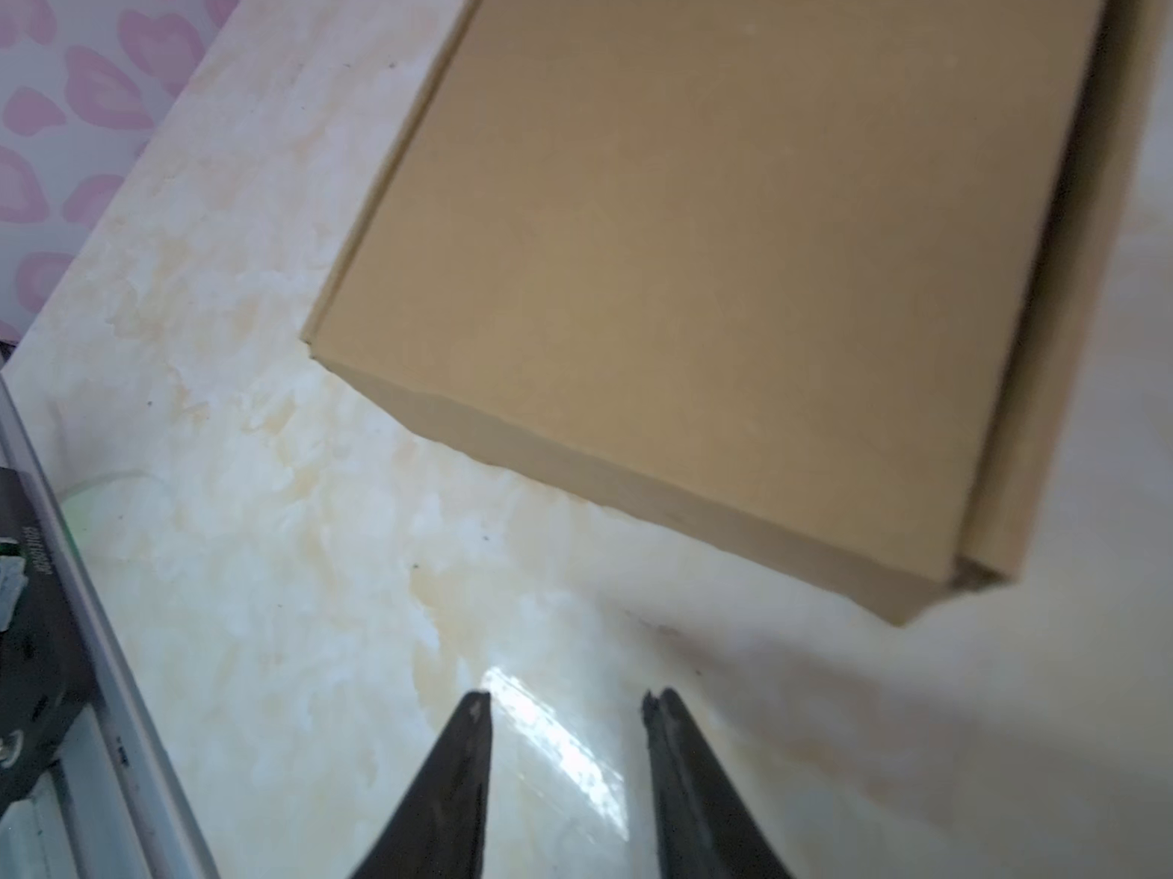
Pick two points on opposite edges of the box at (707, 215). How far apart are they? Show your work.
True span ≈ 15.2 cm
Edge pixels: (403, 130), (1087, 321)
Apparent span = √((1087 - 403)² + (321 - 130)²) = 710 px
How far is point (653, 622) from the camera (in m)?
0.126
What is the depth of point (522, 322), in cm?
10.5
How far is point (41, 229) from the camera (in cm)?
44.2
